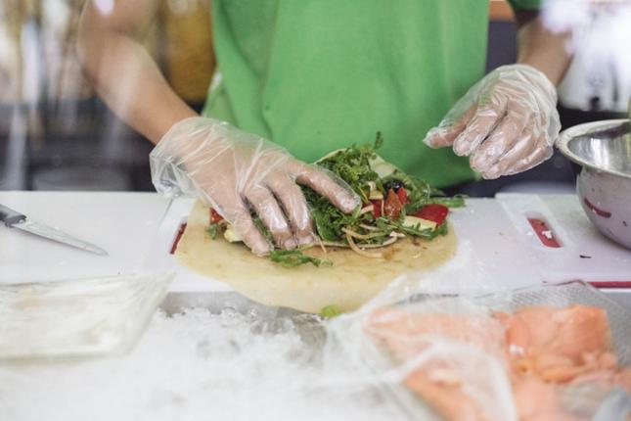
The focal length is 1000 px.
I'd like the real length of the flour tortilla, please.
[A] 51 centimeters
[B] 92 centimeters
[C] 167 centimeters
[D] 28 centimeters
D
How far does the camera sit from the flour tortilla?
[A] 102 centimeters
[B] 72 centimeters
A
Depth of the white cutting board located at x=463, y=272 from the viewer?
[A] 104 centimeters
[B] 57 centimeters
A
